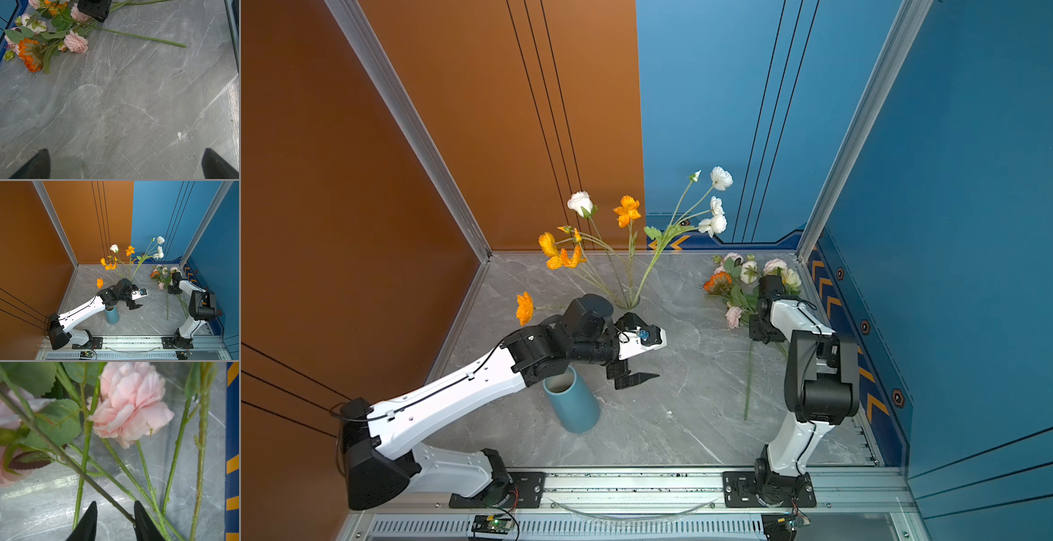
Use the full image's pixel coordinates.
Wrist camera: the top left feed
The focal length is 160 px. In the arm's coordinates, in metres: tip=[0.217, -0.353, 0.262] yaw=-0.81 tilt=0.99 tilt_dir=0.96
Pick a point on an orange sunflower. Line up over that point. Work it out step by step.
Orange sunflower: pixel (29, 53)
Going straight down, the gripper lands at: (160, 158)
Gap right in the image ≈ -0.318 m
Gap up in the image ≈ 0.237 m
Image right, in the arm's axes = (cos(yaw), sin(yaw)) = (cos(-0.81), sin(-0.81)) = (0.689, -0.724)
Image up, in the arm's axes = (-sin(yaw), cos(yaw)) = (0.724, 0.689)
Move = gap right × image right + gap up × image up = -0.318 × (0.689, -0.724) + 0.237 × (0.724, 0.689) = (-0.048, 0.394) m
Target = tip + move = (0.217, -0.353) + (-0.048, 0.394) = (0.169, 0.041) m
Distance to move = √((-0.048)² + 0.394²) = 0.397 m
Lined up before moving (within 0.02 m)? 0.397 ≥ 0.02, so no
